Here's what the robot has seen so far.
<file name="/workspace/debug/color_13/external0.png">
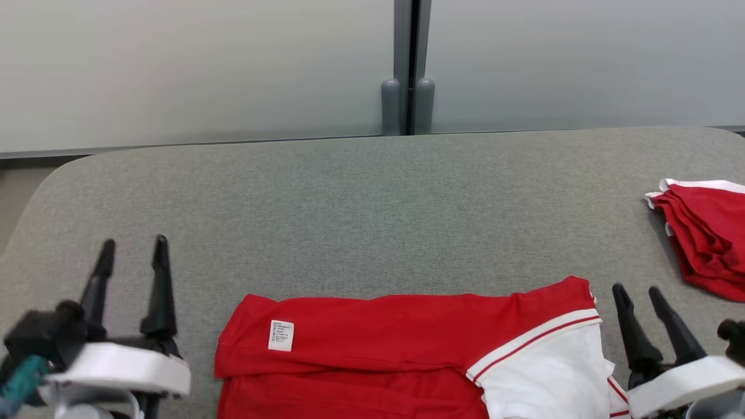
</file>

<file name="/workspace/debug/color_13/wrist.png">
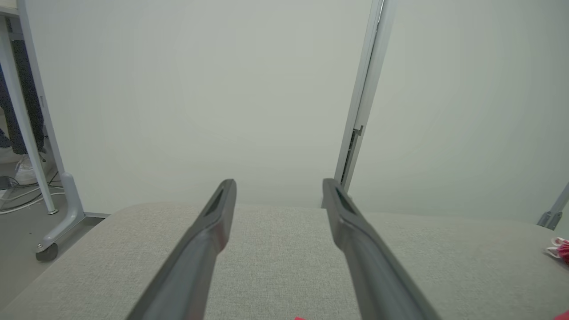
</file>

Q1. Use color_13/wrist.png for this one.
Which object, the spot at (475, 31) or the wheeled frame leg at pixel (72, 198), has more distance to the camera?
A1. the wheeled frame leg at pixel (72, 198)

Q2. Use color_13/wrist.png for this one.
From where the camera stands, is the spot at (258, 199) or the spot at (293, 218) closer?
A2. the spot at (293, 218)

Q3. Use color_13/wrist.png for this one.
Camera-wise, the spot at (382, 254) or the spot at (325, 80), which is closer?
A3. the spot at (382, 254)

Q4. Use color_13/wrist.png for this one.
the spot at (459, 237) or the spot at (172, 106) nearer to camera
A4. the spot at (459, 237)

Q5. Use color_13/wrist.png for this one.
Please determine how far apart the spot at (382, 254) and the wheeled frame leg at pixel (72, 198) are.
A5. 110.6 centimetres

